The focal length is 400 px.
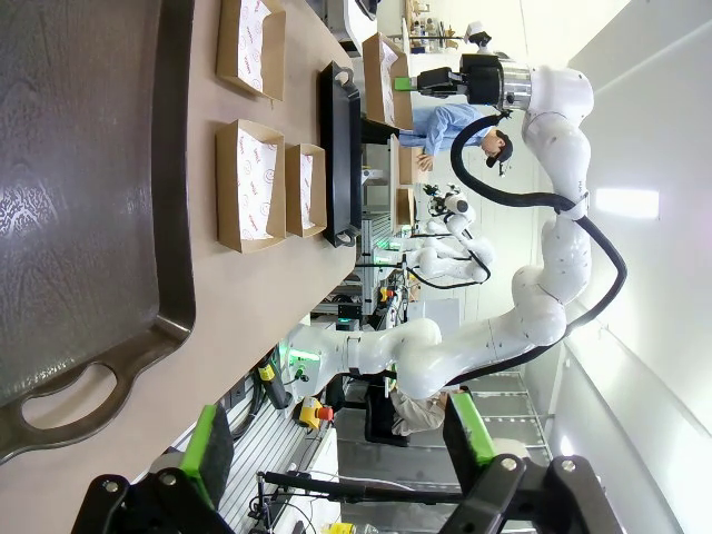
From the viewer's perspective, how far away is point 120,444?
266 mm

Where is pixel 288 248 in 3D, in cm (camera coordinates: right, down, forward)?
(-9.8, -4.3, 65.1)

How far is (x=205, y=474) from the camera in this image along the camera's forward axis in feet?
0.33

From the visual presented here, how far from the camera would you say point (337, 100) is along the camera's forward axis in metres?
0.81

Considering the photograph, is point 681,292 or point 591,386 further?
point 591,386

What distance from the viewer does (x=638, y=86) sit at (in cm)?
235.9

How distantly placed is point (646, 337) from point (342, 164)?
2717mm

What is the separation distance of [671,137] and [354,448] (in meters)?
4.37

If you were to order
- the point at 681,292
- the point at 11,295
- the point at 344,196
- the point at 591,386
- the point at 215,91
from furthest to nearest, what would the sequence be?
1. the point at 591,386
2. the point at 681,292
3. the point at 344,196
4. the point at 215,91
5. the point at 11,295

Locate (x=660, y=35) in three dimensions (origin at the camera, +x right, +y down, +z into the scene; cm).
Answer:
(223.4, -172.3, 187.6)

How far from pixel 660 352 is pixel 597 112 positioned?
91.06 inches

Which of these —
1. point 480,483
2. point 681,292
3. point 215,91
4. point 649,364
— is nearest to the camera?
point 480,483

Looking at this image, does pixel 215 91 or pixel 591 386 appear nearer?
pixel 215 91

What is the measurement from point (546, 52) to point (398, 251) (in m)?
3.06

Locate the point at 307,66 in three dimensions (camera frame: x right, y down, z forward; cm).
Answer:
(-7.9, -39.9, 69.9)

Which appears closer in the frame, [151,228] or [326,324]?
[151,228]

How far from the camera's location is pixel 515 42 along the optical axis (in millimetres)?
3876

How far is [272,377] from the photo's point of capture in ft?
2.80

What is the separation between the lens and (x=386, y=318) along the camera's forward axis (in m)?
2.74

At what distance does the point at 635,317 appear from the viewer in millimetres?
2532

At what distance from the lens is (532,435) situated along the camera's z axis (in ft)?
14.08

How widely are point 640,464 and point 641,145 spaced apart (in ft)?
7.81

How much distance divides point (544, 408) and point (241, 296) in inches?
192.61
